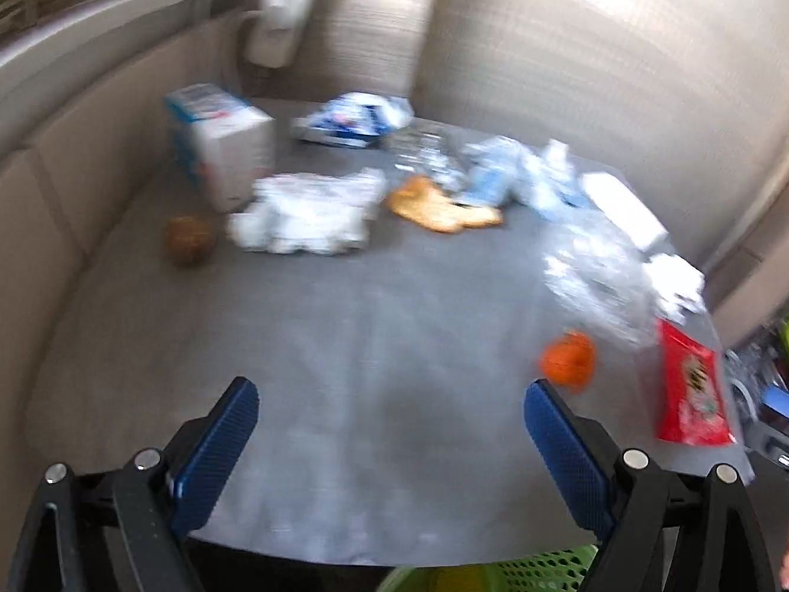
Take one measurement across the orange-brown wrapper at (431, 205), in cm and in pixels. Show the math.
Actual size ≈ 7.5 cm
Endpoints: (393, 188), (482, 228)
Size in the image = √((482 − 393)² + (228 − 188)²) = 98 px
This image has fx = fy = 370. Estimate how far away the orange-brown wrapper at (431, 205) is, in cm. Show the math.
Depth = focal length × actual size / size in the image = 370 × 7.5 / 98 = 28.3 cm
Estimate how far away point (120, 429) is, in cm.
13.6
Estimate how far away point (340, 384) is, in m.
0.18
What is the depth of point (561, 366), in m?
0.18
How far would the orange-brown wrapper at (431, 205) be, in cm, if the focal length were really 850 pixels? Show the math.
Depth = focal length × actual size / size in the image = 850 × 7.5 / 98 = 65.1 cm
